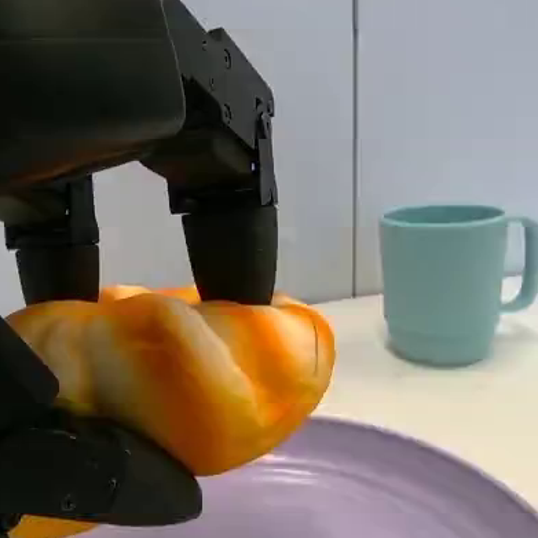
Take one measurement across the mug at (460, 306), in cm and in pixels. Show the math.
Actual size ≈ 10.0 cm
Endpoints: (460, 205), (460, 363)
Size in pixels = 363 - 205 = 158 px
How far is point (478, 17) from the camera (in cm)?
40.8
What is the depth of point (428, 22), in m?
0.405
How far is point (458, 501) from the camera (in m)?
0.205
